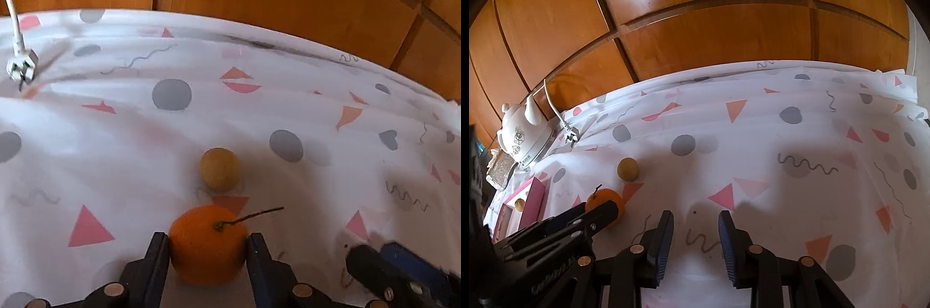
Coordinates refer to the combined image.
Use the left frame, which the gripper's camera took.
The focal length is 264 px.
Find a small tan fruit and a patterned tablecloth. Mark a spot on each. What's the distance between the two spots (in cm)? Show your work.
Small tan fruit: at (218, 168), depth ~ 15.8 cm
Patterned tablecloth: at (123, 137), depth ~ 17.2 cm
Offset across the image ~ 6.7 cm
Depth offset = 17.2 - 15.8 = 1.4 cm
Distance = sqrt(offset across the image**2 + depth offset**2) = sqrt(6.7**2 + 1.4**2) = 6.8 cm
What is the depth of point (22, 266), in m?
0.106
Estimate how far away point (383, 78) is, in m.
0.327
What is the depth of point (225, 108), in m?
0.206
